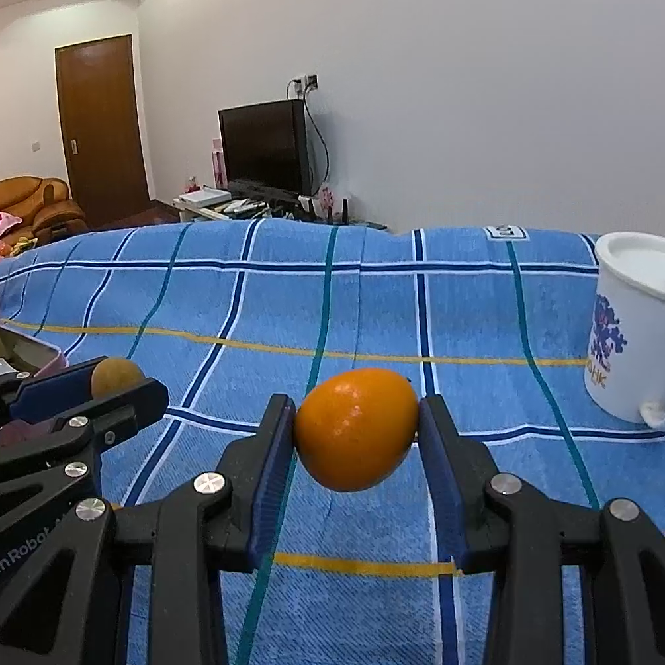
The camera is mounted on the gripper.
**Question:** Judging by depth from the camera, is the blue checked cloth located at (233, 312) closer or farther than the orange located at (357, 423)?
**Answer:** Farther.

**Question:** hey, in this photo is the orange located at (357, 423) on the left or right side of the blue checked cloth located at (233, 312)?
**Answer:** Right.

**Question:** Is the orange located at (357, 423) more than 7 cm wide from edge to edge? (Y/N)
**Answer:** N.

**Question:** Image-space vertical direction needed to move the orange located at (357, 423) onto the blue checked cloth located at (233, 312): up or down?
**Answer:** Up.

